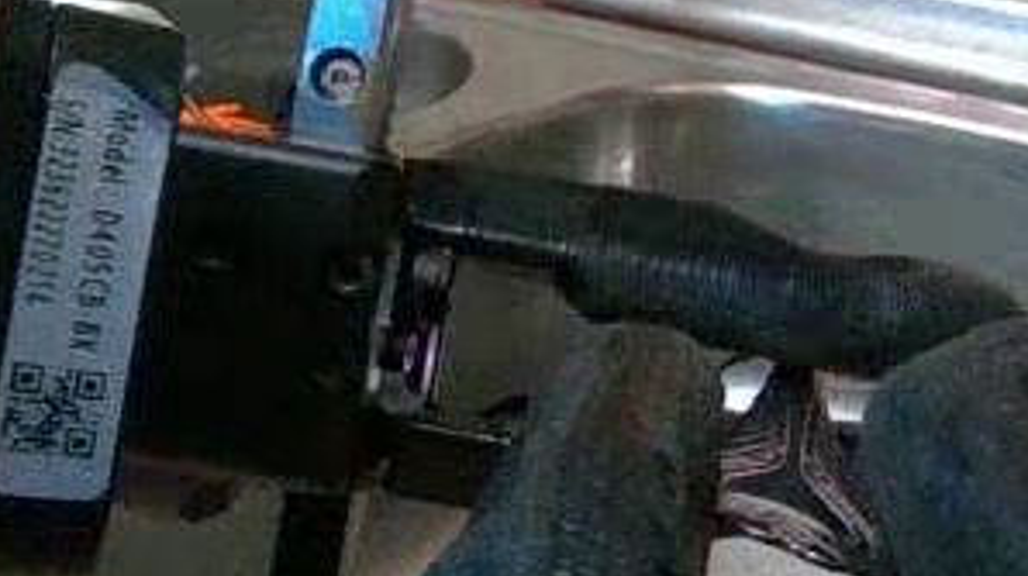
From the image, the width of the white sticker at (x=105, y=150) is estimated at 0.011 m.
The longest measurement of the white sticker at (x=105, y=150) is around 0.040 m.
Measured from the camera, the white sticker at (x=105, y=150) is 0.129 m away.
